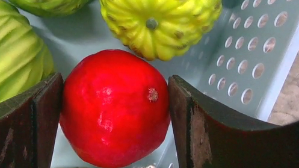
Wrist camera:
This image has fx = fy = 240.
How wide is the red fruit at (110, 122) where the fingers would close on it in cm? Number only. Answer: 6.0
